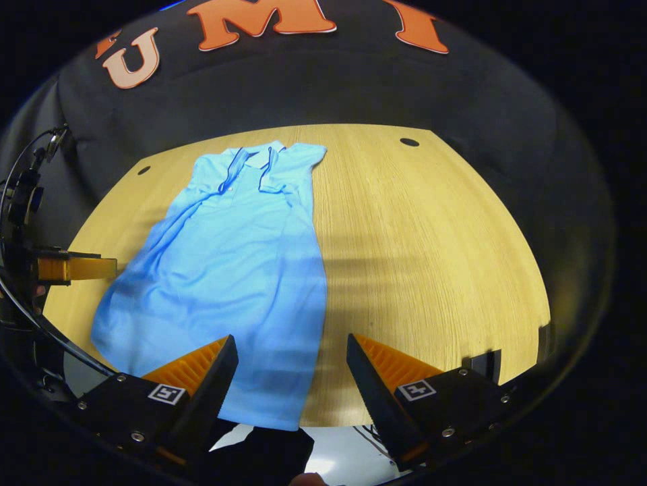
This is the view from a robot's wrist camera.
- farther one between point [272, 389] and point [355, 110]: point [355, 110]
- farther one between point [193, 223] and point [253, 332]: point [193, 223]
- farther one between point [375, 223] and point [273, 113]: point [273, 113]
